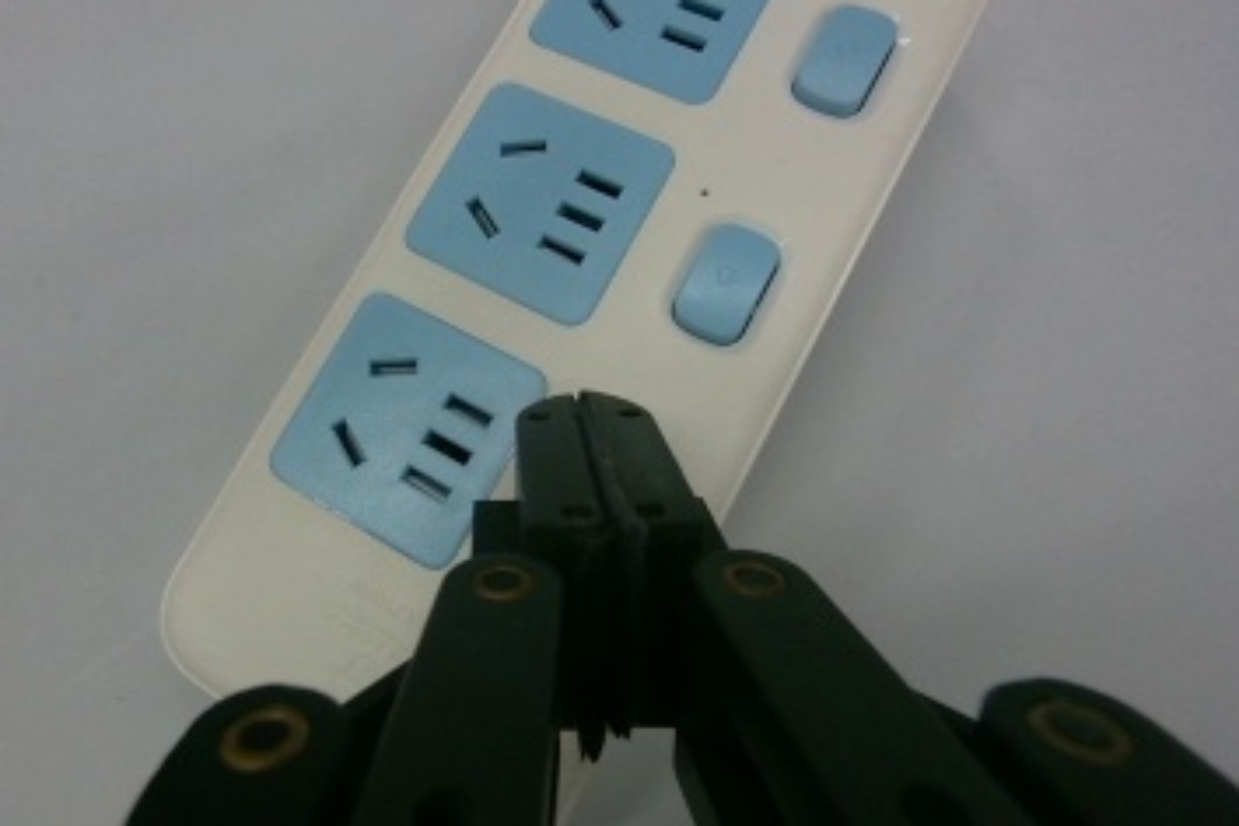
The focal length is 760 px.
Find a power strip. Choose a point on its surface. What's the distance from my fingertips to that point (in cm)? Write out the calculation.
Where the fingertips would meet: pixel (582, 457), depth ≈ 11.4 cm
Power strip: pixel (614, 253), depth ≈ 11.8 cm
Forward = object depth - fingertip depth = 11.8 - 11.4 = 0.4 cm
Right of the fingertips ≈ 0.5 cm
Down from the fingertips ≈ -3.1 cm
Distance = √(forward² + right² + down²) = √(0.4² + 0.5² + (-3.1)²) = 3.2 cm
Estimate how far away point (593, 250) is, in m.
0.119
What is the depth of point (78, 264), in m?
0.169
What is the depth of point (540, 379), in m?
0.115
